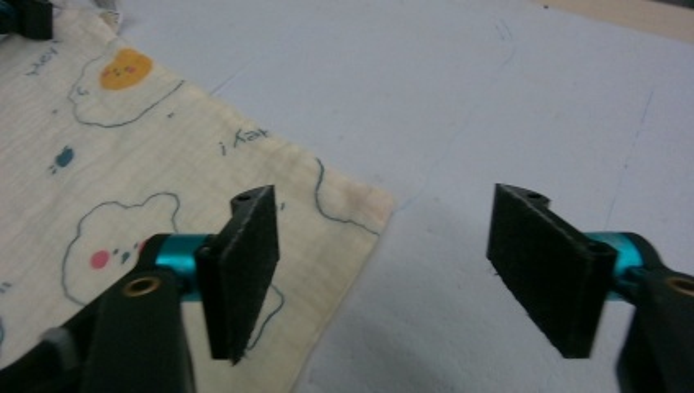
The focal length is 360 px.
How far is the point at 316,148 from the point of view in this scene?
7.01 inches

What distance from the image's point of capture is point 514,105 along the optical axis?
183mm

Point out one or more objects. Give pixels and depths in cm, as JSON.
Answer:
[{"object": "cloth", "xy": [123, 164], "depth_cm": 18.2}]

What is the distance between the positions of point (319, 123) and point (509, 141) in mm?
94

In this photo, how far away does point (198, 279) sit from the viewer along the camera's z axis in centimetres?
7.1

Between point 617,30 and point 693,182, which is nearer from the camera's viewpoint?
point 693,182

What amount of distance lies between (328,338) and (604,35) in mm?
229

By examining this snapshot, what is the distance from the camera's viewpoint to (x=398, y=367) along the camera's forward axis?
0.12m

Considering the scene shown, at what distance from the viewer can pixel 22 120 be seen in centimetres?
20.8

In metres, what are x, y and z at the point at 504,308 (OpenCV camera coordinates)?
(0.058, 0.041, 0.130)

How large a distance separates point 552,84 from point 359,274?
147 millimetres

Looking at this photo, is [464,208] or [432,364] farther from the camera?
[464,208]

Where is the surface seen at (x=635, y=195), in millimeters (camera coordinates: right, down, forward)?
(123, 0, 150)

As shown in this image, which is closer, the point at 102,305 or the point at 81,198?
the point at 102,305

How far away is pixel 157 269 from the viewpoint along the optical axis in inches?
2.83

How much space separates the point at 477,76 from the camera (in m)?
0.20

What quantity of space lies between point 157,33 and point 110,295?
243 mm

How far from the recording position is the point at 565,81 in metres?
0.19
